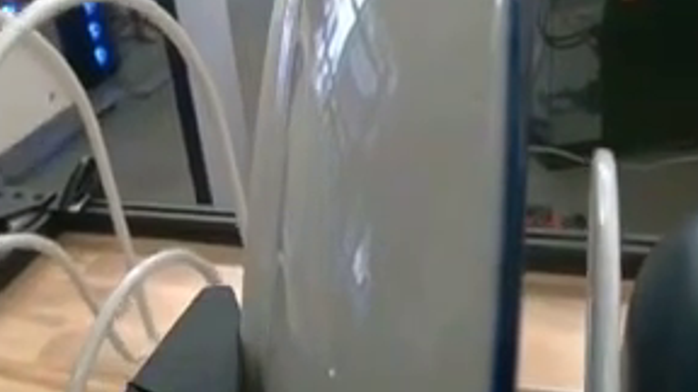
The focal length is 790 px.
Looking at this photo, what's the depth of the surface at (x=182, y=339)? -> 8.6 centimetres.
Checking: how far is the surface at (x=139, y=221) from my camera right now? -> 55.8 centimetres.
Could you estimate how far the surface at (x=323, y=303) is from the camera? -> 7.2 centimetres.
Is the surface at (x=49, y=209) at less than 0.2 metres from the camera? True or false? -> False.
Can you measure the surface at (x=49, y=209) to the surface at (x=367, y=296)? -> 55.2 centimetres.
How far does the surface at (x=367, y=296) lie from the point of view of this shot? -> 6.6 centimetres.
